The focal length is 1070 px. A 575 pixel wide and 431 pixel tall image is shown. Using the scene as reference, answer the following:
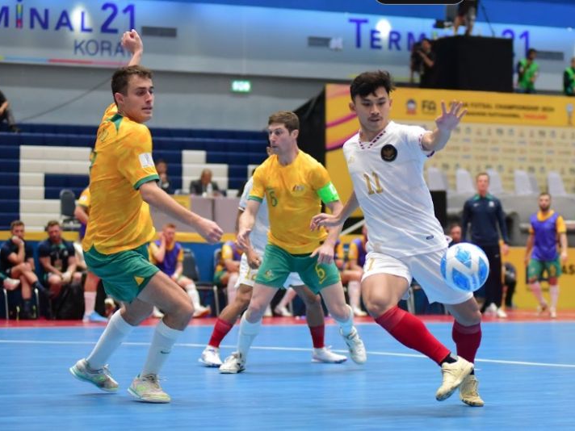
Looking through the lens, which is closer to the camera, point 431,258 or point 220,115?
point 431,258

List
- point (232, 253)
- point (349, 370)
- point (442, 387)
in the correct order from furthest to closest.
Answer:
point (232, 253) → point (349, 370) → point (442, 387)

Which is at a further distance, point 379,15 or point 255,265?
point 379,15

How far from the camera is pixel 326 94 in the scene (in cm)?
2371

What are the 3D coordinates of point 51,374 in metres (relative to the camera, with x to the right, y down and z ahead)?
(-1.91, 1.28, 8.68)

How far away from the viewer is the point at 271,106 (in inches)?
1130

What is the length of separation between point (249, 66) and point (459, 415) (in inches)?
900

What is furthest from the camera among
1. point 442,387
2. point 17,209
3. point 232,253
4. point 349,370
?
point 17,209

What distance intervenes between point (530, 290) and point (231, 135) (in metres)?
9.47

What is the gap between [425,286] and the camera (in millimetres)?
6921

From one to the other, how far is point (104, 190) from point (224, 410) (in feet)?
5.40

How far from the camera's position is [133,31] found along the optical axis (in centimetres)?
784

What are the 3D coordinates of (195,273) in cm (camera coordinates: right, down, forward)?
(-155, 97, 1805)

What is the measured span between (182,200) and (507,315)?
6.11 meters

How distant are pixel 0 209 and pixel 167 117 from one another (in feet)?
20.1

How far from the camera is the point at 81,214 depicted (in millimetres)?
16159

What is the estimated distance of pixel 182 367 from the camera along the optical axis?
30.7ft

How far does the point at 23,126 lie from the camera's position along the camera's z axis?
83.7 ft

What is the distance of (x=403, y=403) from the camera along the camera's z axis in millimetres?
6844

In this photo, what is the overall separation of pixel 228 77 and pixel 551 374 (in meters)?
20.9

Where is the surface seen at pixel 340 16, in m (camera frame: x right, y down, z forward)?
(1.45, -5.47, 29.42)

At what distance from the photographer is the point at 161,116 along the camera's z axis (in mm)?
27849

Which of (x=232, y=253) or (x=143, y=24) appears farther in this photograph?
(x=143, y=24)
